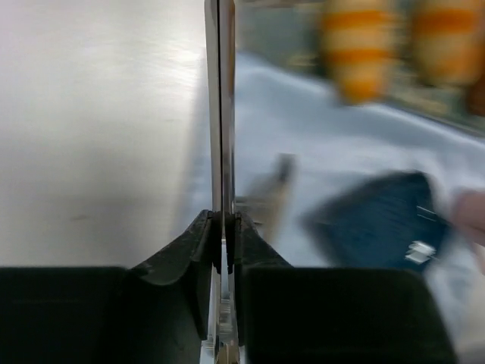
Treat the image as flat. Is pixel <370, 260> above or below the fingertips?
Below.
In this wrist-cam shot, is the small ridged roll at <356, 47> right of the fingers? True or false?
True.
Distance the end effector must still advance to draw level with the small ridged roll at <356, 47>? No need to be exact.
16 cm.
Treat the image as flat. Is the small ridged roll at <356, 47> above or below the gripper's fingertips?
Above.
